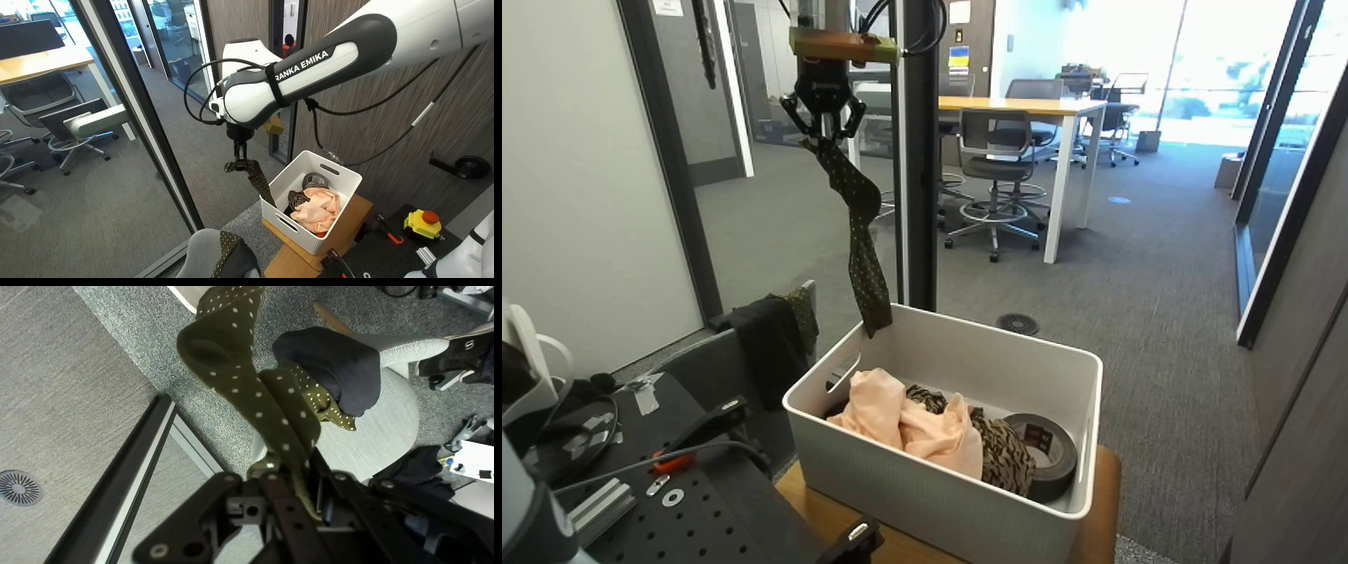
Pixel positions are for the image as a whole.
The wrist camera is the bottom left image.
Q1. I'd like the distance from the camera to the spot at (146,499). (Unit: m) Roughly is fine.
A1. 1.50 meters

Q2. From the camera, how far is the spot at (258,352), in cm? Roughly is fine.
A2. 120 centimeters

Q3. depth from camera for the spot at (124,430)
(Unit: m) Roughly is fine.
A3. 1.32 meters

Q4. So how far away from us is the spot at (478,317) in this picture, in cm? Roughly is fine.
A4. 120 centimeters

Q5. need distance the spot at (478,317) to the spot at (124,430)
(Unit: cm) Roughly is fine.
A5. 162 centimeters

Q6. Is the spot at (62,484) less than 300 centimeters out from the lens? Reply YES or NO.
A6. YES

